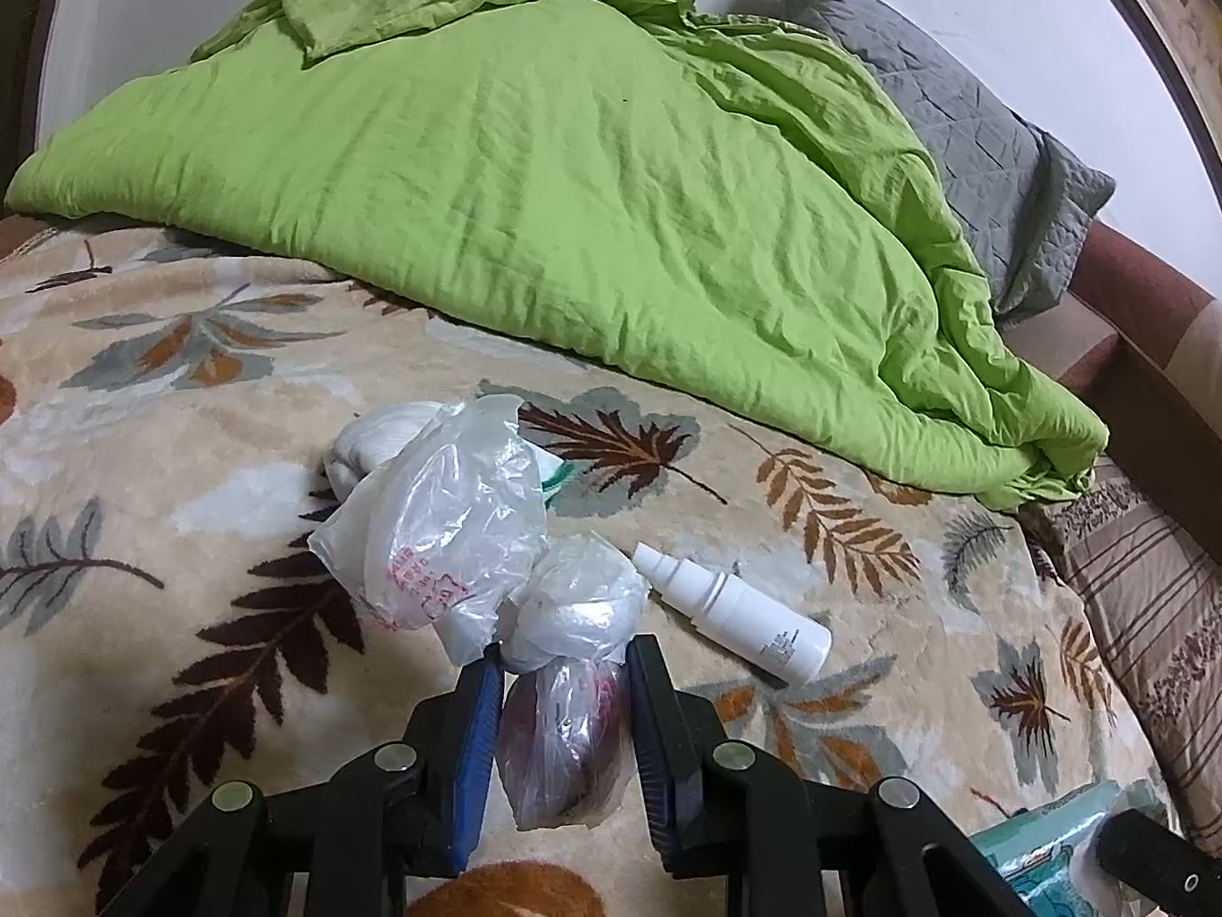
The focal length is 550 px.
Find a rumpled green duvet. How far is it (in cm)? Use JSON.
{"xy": [552, 185], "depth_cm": 36.7}
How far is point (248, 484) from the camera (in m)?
0.194
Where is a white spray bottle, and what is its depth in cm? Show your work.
Location: (735, 613)
Edges: (710, 639), (744, 580)
Apparent span = √((744 - 710)² + (639 - 580)²) = 68 px
Physical span ≈ 2.9 cm
Depth = focal length × physical span / apparent span = 550 × 2.9 / 68 = 23.5 cm
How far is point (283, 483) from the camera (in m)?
0.203
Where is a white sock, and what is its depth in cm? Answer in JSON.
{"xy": [378, 443], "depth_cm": 17.9}
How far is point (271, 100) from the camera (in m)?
0.296
